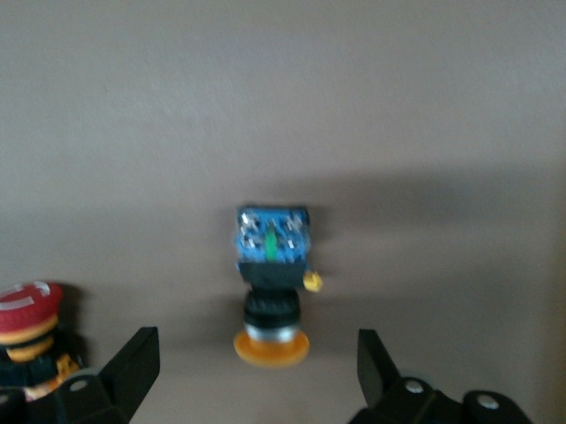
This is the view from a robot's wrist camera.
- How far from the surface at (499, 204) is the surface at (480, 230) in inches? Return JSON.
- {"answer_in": 0.6}
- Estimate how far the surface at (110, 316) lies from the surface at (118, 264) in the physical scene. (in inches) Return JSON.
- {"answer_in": 1.3}
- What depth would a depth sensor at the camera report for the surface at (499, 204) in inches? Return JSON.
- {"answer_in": 6.9}
